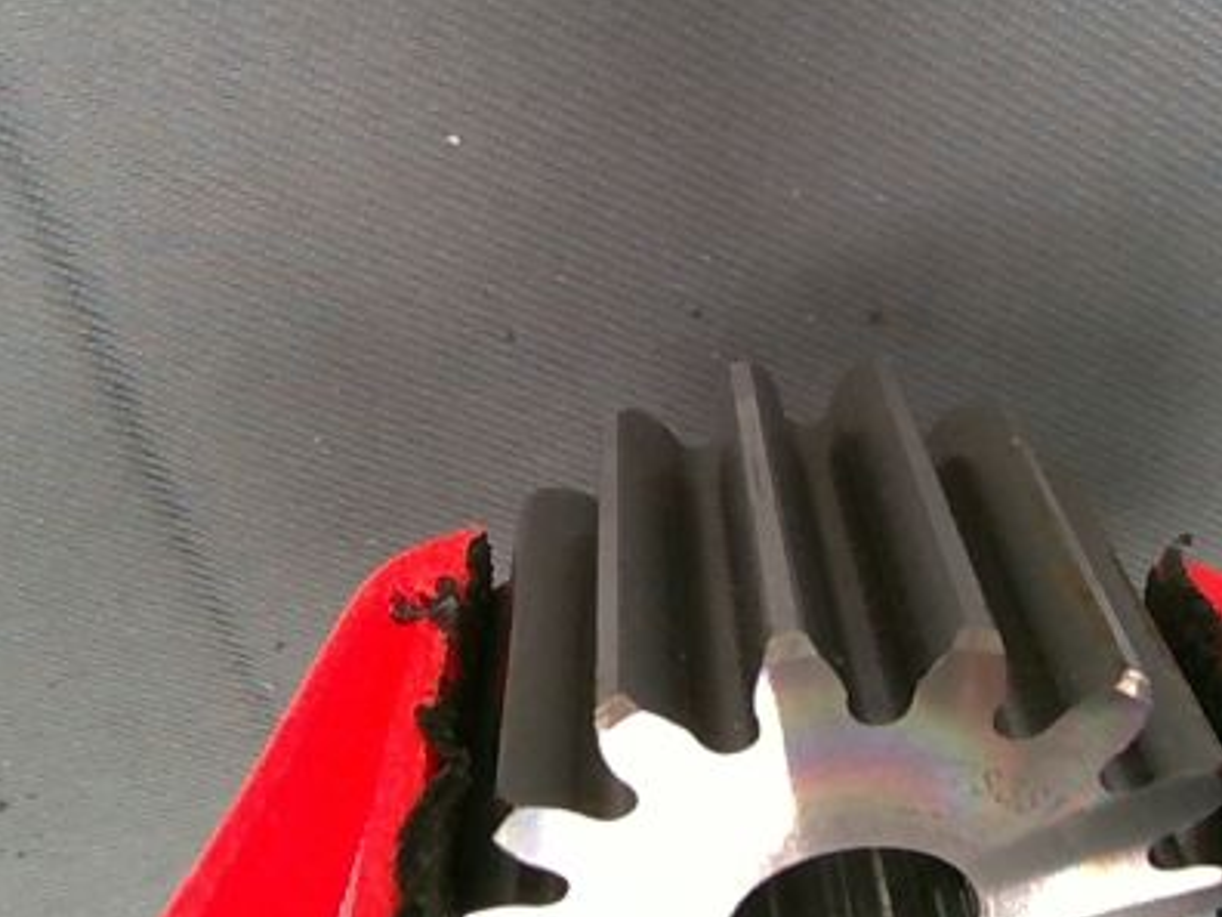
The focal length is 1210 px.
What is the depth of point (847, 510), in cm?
8.0
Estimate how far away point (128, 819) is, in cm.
14.4
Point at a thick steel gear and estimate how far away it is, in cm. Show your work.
Pixel: (859, 748)
Endpoints: (504, 696), (1189, 696)
Span in pixels = 1189 - 504 = 685 px
Real span: about 4.2 cm
Distance = focal length * real span / span in pixels = 1210 * 4.2 / 685 = 7.4 cm
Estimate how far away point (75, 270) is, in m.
0.108
